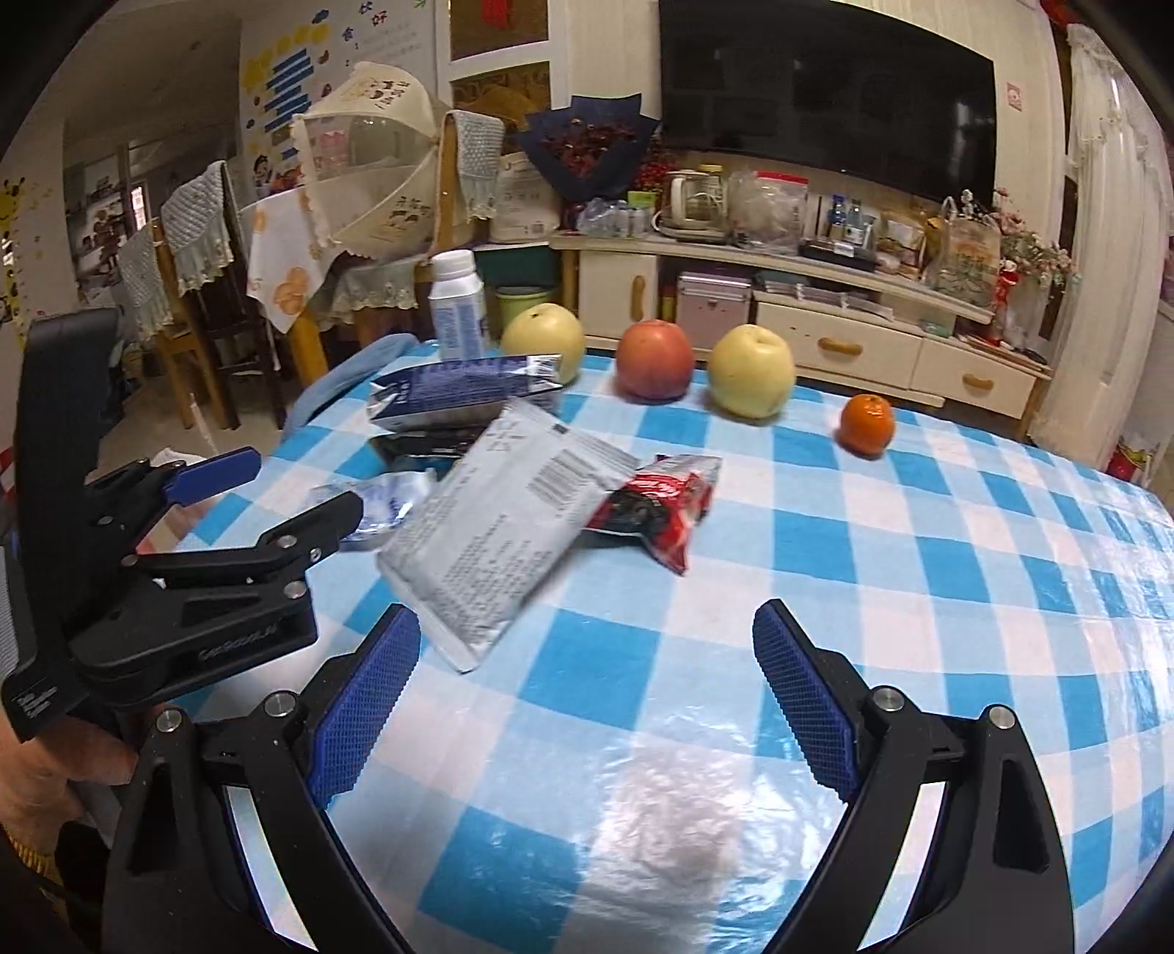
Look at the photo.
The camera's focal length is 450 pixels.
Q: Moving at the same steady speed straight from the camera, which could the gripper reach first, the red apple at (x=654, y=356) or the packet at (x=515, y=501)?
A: the packet
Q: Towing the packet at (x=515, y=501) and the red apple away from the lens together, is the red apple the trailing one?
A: no
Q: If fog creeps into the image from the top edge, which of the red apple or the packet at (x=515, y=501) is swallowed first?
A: the red apple
